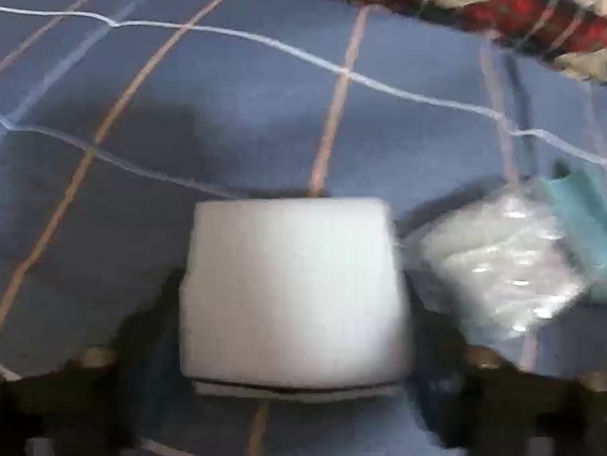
Question: How wide does the white sponge block measure?
A. 5.8 cm B. 3.5 cm
Answer: A

Question: How far is the white sponge block from me, looking through this camera?
A. 6.1 cm B. 10.1 cm C. 2.2 cm D. 3.7 cm
Answer: B

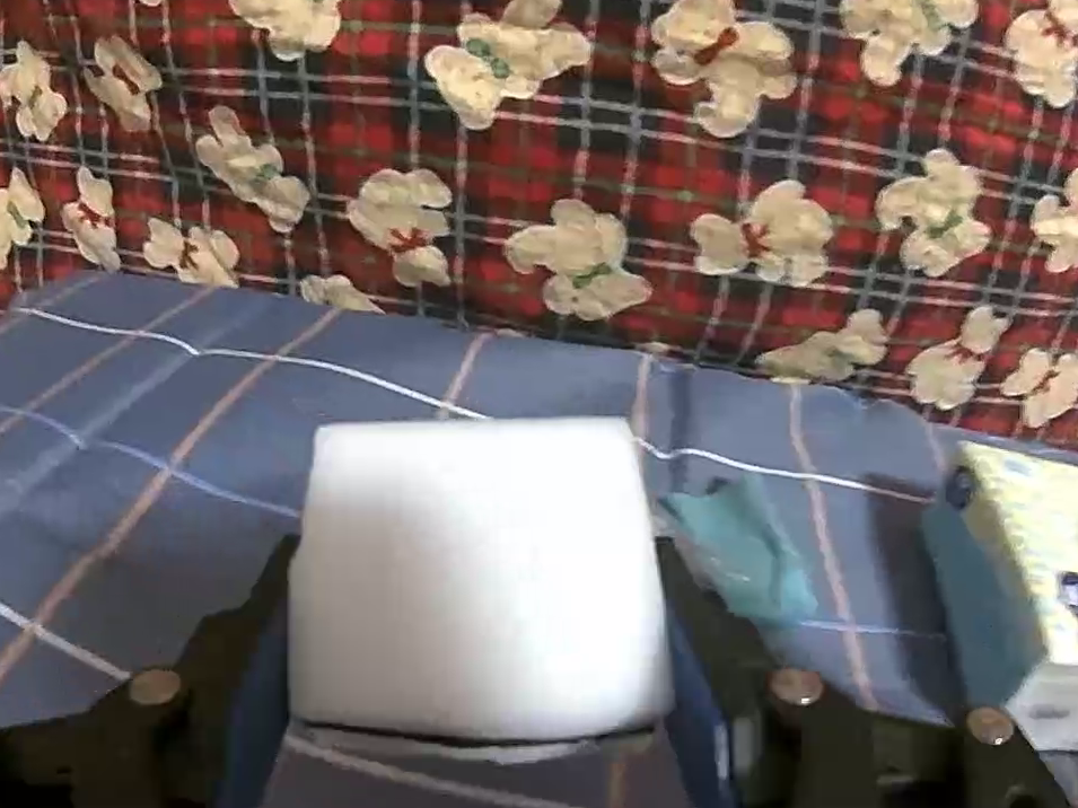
Question: How far is the blue checked cloth near (20, 530) from me, looking through this camera?
A. 52.2 cm B. 13.4 cm C. 33.2 cm D. 21.1 cm
Answer: D

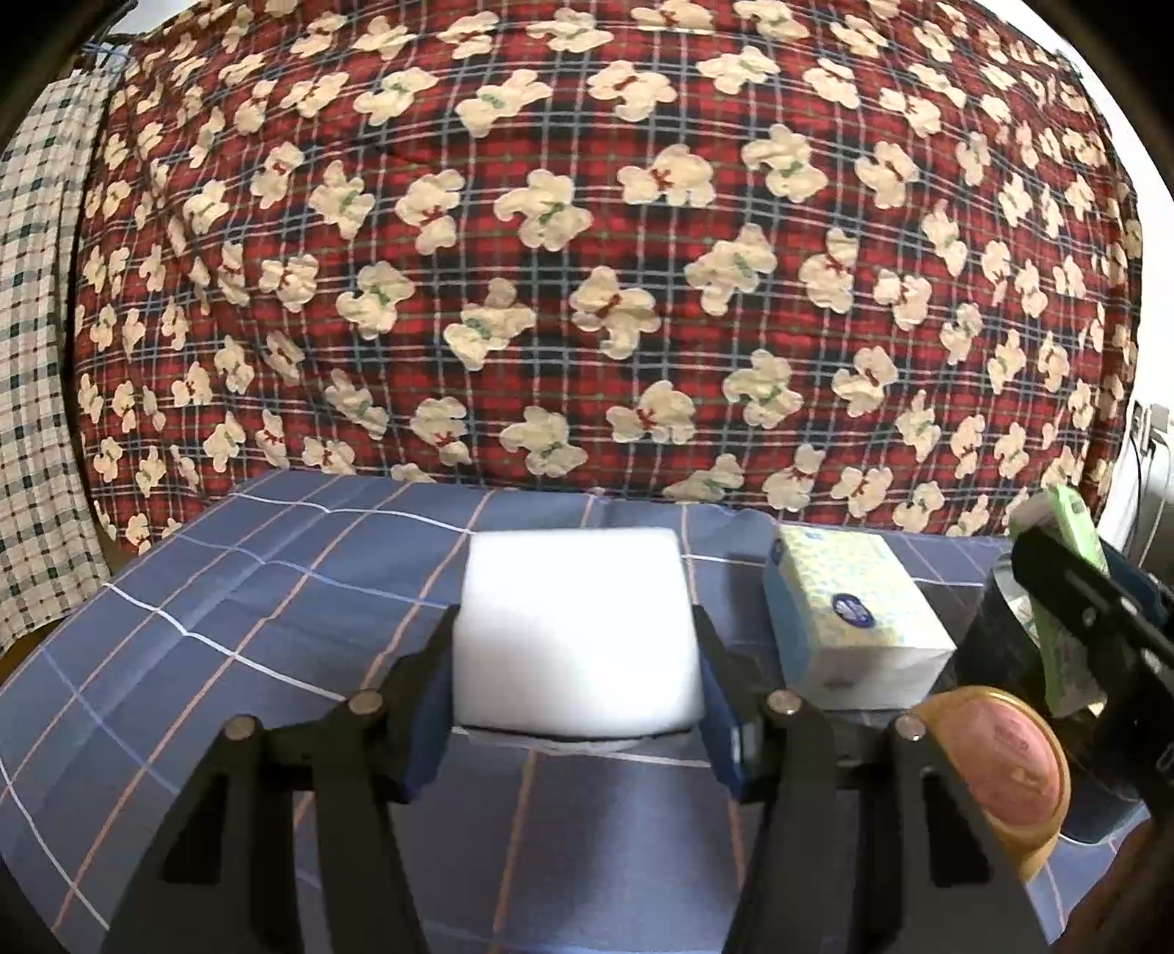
Question: How far is the white sponge block from me, looking through this camera?
A. 5.8 cm B. 10.0 cm
Answer: B

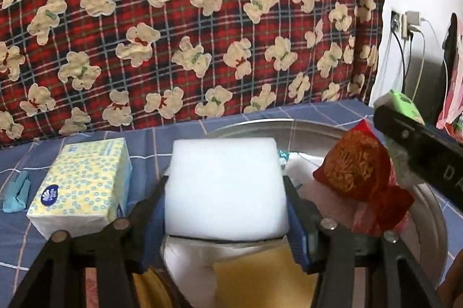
Question: How far is the yellow dotted tissue pack from me, looking through this camera?
A. 33.8 cm B. 16.7 cm C. 68.6 cm D. 138.9 cm
Answer: B

